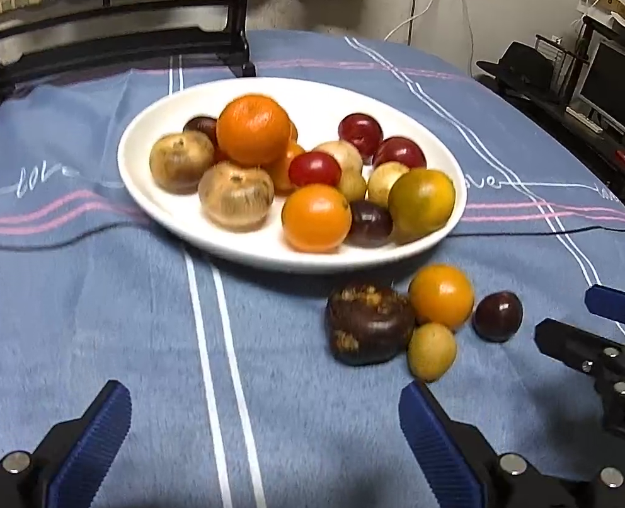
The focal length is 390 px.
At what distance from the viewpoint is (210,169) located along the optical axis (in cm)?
22.6

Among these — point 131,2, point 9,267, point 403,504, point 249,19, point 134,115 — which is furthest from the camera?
point 249,19

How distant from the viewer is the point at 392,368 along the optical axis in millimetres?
188

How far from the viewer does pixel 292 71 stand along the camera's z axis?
473mm

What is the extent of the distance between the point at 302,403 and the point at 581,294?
0.24m

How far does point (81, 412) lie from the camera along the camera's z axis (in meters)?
0.14

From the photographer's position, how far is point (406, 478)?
14.6 cm

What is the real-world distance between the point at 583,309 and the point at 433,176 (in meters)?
0.17

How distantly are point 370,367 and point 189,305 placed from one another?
9.7 centimetres

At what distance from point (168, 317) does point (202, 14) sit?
1068mm

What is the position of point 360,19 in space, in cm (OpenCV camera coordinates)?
(17.4, -74.2, 106.6)

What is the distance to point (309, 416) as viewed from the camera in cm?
16.3

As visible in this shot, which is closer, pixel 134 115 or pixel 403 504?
pixel 403 504

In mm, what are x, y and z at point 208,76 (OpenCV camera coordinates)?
(-128, -232, 452)

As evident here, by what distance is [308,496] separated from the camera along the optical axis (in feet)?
0.44

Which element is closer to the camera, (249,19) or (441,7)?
(249,19)

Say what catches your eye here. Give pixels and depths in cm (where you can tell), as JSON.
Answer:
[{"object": "small yellow fruit", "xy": [432, 350], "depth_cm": 17.5}, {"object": "dark plum", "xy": [496, 314], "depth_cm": 20.2}, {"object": "white plate", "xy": [143, 188]}, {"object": "dark brown fruit", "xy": [367, 323], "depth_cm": 17.9}]

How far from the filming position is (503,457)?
2.93 inches
